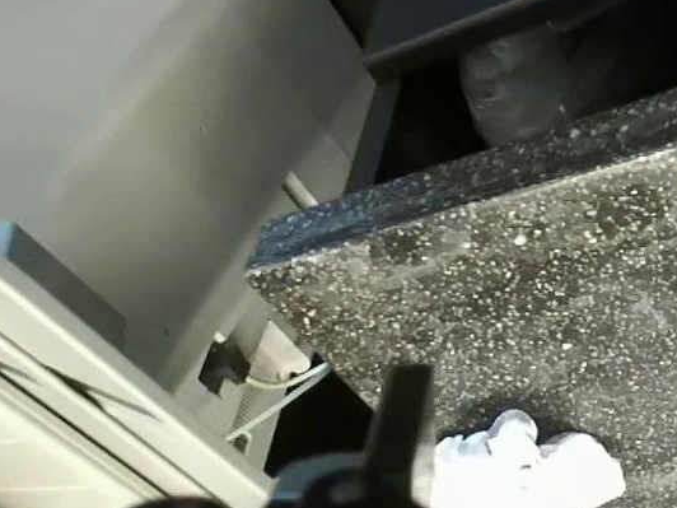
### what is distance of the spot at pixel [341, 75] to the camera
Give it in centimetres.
about 124.3 cm

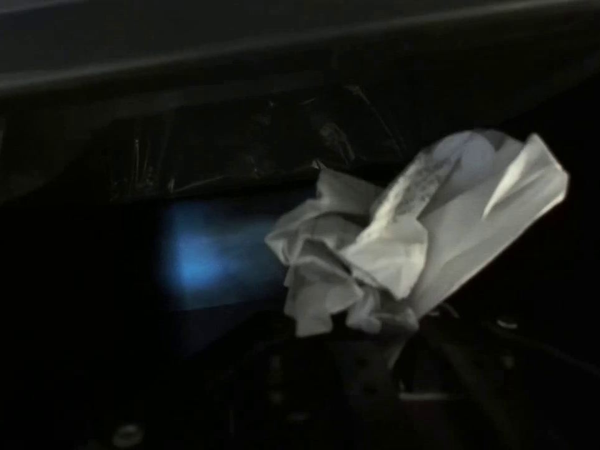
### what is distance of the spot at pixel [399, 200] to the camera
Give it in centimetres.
about 12.7 cm

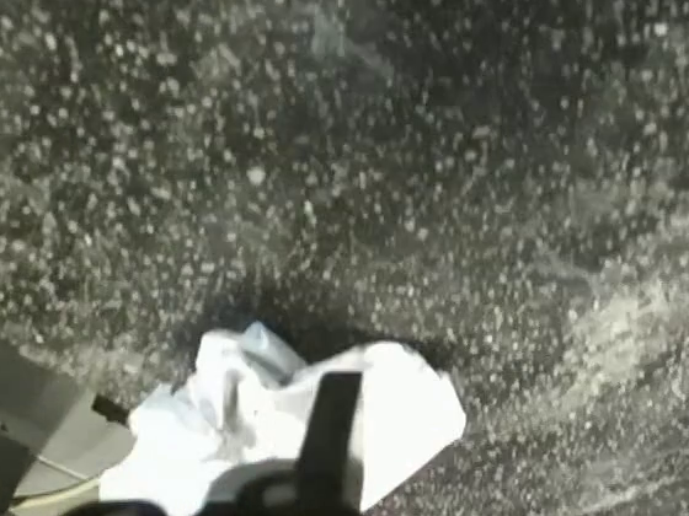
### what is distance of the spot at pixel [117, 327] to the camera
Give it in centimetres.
about 27.9 cm

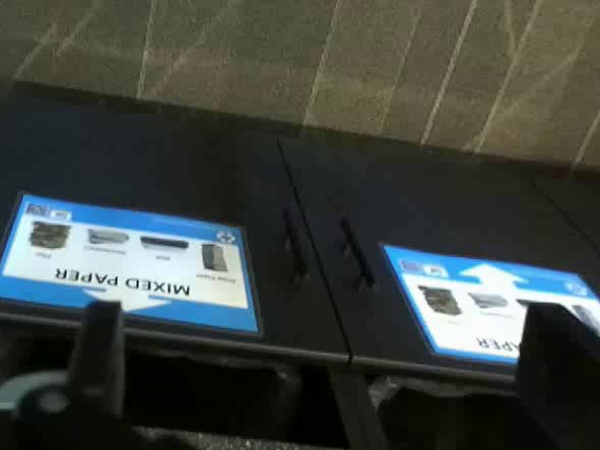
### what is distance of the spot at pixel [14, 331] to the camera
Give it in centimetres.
about 70.6 cm

